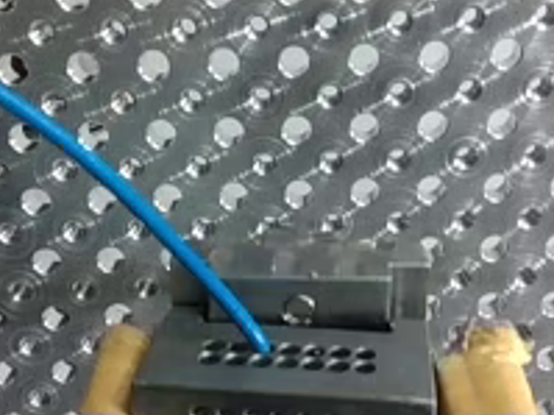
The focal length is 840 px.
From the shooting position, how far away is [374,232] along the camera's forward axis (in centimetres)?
27.0

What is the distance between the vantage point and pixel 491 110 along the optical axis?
0.26m

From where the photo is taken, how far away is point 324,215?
26.8cm

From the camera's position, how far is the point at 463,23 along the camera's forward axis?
0.809 feet

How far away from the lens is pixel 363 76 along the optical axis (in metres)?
0.25

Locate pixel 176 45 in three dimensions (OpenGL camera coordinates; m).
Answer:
(-0.030, 0.048, -0.251)

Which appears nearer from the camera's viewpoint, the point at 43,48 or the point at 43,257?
the point at 43,48

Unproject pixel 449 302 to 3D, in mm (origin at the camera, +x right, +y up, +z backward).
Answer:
(58, -32, -278)

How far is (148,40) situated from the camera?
0.25m

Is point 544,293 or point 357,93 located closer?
point 357,93

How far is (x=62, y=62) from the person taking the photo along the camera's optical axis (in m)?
0.25

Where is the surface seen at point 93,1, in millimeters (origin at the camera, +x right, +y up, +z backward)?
(-53, 59, -247)

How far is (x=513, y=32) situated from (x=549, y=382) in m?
0.12

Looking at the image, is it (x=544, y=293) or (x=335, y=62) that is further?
(x=544, y=293)

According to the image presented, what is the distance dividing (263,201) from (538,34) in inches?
3.83

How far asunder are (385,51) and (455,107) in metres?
0.03

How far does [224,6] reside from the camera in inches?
9.69

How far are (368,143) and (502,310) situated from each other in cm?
7.5

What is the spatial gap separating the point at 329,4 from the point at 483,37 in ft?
0.15

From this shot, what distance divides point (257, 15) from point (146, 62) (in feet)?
0.12

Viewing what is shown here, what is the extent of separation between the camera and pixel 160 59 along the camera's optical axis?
252mm
